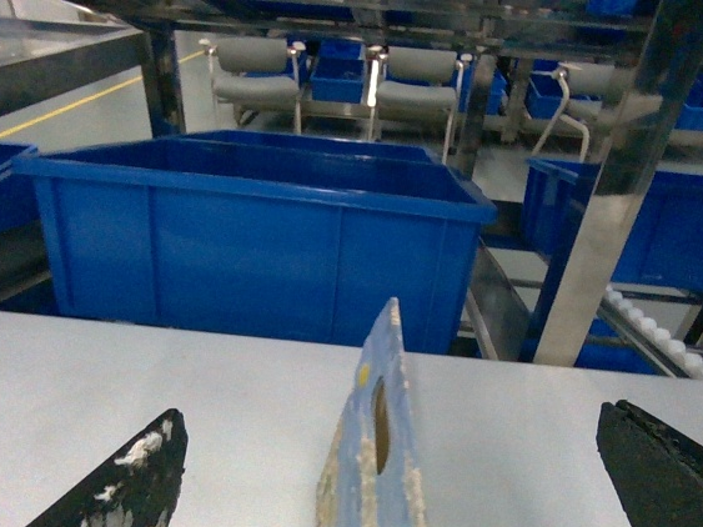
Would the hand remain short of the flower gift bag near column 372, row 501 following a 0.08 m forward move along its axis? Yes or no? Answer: no
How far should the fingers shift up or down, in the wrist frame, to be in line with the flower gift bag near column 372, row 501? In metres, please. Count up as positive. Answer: -0.09
